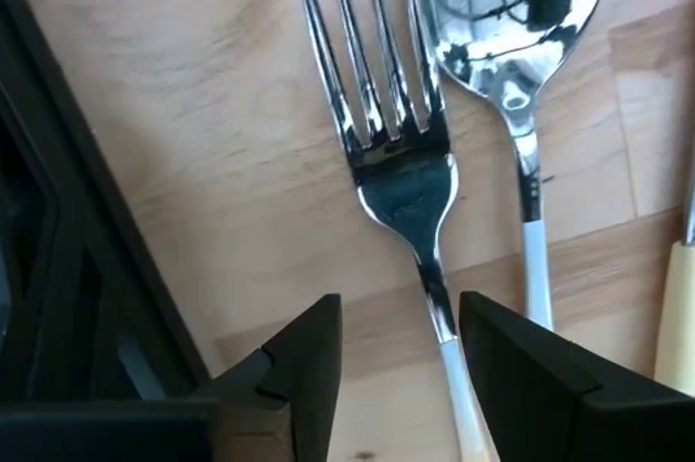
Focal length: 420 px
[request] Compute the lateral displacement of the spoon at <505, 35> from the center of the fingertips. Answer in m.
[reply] right 0.022 m
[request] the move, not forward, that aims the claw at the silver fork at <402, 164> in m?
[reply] right 0.001 m, up 0.036 m
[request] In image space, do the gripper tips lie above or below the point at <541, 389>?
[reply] above
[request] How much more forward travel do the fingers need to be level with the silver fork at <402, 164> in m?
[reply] 0.007 m
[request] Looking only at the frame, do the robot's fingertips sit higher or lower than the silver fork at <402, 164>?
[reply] lower
